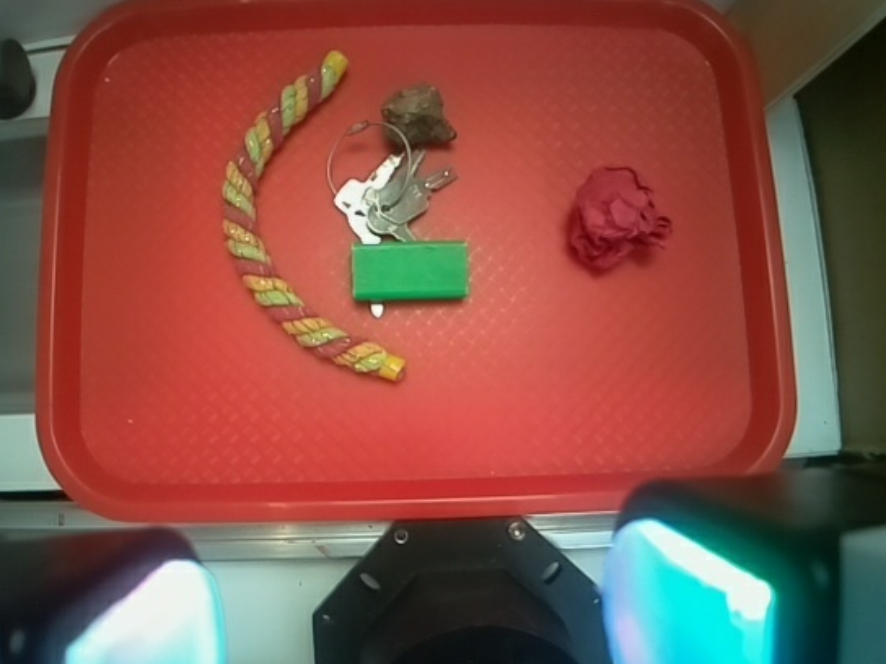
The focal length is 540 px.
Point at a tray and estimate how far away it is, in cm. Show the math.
Location: (414, 479)
Edge pixels: (43, 259), (778, 241)
Size in pixels = sqrt((778 - 43)^2 + (259 - 241)^2) = 735 px
Actual size ≈ 41.4 cm
Depth = focal length * actual size / size in pixels = 540 * 41.4 / 735 = 30.4 cm
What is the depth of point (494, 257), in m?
0.303
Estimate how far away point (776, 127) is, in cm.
32.1
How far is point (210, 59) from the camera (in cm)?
31.3
